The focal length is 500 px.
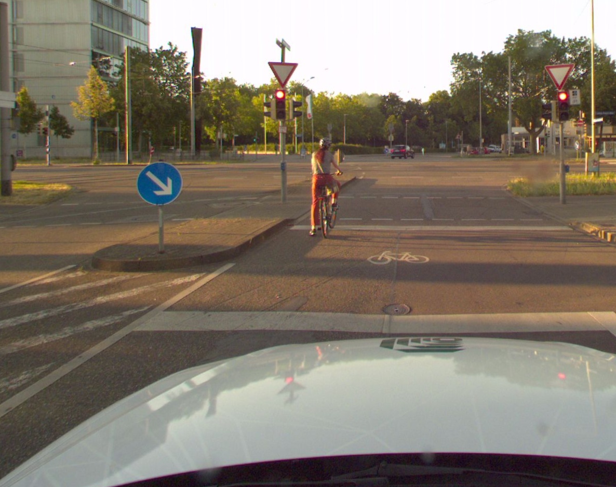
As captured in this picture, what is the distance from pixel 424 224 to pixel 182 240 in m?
4.73

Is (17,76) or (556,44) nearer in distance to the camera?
(556,44)

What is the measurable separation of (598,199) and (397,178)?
11.6m

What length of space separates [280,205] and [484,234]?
669cm

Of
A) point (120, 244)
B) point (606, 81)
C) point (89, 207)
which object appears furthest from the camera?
point (606, 81)

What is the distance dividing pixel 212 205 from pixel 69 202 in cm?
572

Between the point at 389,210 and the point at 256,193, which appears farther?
the point at 256,193

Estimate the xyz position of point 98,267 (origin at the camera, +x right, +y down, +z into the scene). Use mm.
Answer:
(-2619, 245, 7509)

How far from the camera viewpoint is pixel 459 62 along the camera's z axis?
61.7 m

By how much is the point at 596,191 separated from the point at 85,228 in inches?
557

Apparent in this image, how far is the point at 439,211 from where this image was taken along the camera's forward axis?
12283 mm

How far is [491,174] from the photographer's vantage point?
82.1ft

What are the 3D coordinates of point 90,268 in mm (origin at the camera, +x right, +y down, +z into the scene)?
(-2739, 255, 7561)

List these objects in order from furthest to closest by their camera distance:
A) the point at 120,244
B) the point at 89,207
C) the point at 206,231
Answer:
the point at 89,207
the point at 206,231
the point at 120,244

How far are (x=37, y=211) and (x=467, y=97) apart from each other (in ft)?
189

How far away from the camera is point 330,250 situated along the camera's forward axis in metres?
8.06

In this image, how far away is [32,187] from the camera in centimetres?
2239

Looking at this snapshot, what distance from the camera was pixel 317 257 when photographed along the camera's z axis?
299 inches

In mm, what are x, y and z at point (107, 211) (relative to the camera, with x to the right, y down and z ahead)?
(-5219, -973, 15222)

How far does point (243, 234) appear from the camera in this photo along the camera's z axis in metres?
8.98

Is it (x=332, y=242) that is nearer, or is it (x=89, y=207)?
(x=332, y=242)

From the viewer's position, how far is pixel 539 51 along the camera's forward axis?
6005 cm

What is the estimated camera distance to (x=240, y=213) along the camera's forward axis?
12.8m
